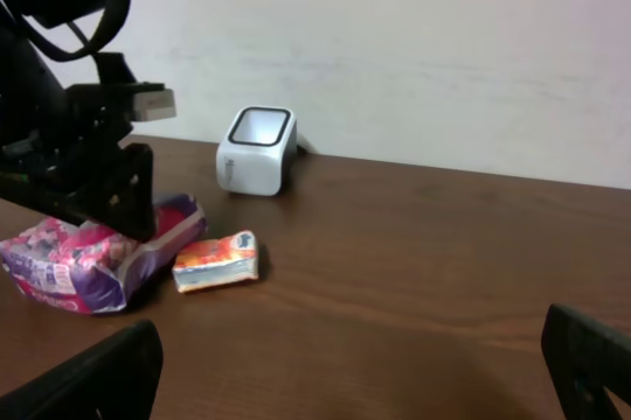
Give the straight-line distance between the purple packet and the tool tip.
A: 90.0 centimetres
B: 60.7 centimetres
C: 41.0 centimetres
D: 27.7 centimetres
D
